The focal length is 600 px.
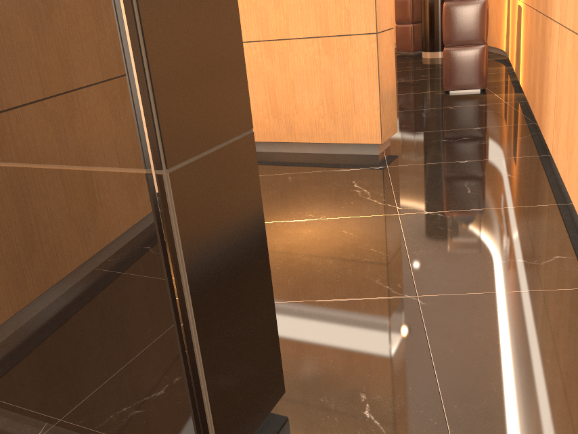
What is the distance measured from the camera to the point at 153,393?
4.41ft

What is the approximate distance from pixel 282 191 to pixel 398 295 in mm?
1689

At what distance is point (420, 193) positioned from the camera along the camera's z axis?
3830 millimetres

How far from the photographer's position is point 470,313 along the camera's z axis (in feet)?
7.95

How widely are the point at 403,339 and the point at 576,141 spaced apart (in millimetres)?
1527

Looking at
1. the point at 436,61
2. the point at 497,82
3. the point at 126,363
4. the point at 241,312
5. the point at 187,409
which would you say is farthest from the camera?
the point at 436,61

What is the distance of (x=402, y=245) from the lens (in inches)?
122

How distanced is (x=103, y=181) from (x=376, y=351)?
140 centimetres

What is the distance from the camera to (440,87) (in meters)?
7.41

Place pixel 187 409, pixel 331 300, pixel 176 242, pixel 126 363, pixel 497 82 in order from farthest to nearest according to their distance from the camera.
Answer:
pixel 497 82, pixel 331 300, pixel 187 409, pixel 176 242, pixel 126 363

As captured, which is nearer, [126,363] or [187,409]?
[126,363]

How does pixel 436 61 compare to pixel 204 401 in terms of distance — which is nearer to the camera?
pixel 204 401

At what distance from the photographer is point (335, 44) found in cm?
456

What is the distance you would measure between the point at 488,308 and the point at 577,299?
1.19ft

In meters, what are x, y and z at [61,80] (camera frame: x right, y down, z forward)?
(-0.39, -0.24, 1.04)

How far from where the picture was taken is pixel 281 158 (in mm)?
4988

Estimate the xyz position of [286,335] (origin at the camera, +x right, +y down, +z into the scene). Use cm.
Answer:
(-1, 47, 240)

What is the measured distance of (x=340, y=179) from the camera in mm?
4269

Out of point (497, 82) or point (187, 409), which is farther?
point (497, 82)

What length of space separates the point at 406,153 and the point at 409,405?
10.1ft

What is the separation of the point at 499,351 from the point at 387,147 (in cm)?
300

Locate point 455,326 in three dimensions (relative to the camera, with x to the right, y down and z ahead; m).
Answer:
(0.65, 0.43, 2.34)

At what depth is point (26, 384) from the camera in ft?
3.14
